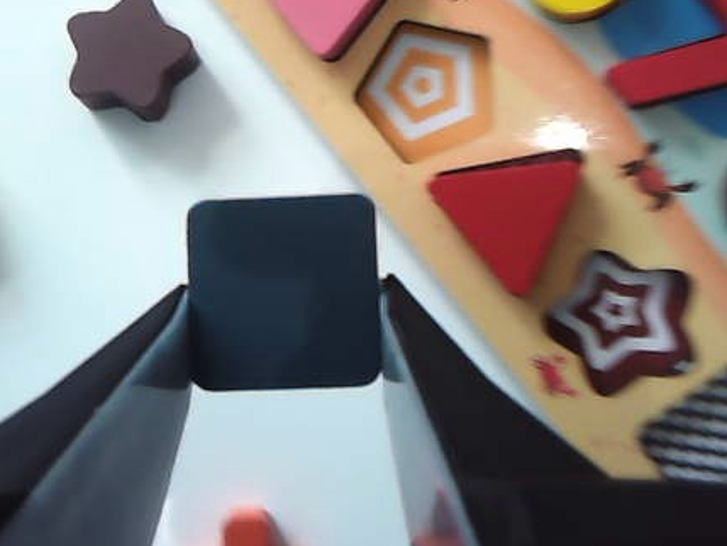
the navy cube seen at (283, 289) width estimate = 1.3 in
